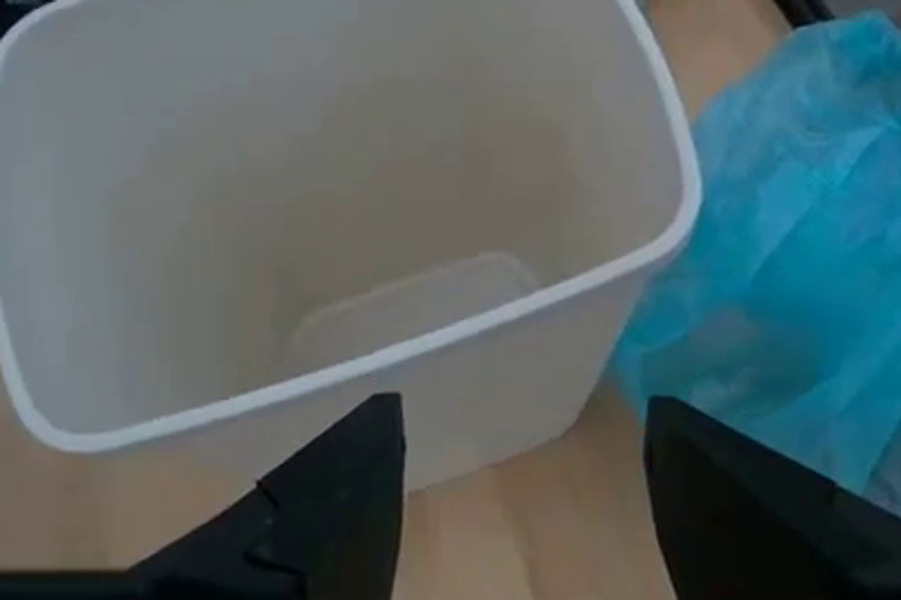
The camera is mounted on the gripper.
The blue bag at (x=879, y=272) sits 267 mm from the gripper's fingertips.
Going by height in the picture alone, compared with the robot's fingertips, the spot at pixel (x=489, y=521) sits lower.
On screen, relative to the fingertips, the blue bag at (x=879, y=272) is higher.
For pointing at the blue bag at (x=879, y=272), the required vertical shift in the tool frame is down.
